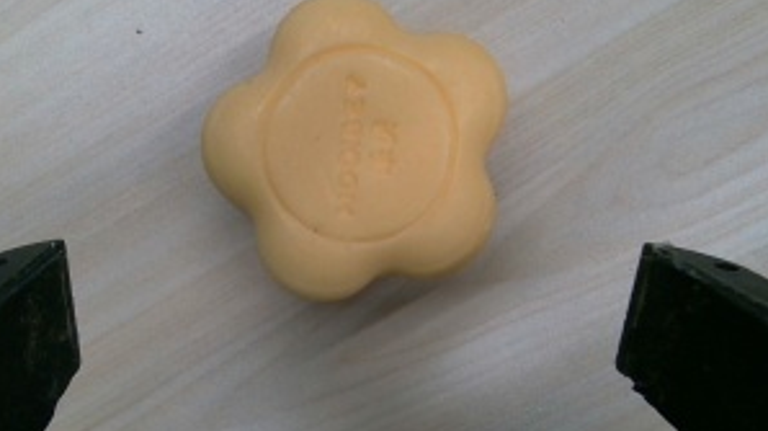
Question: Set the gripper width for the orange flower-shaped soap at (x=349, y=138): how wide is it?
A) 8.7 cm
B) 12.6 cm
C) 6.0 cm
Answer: C) 6.0 cm

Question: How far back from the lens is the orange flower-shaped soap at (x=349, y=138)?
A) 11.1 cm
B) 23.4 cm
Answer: A) 11.1 cm

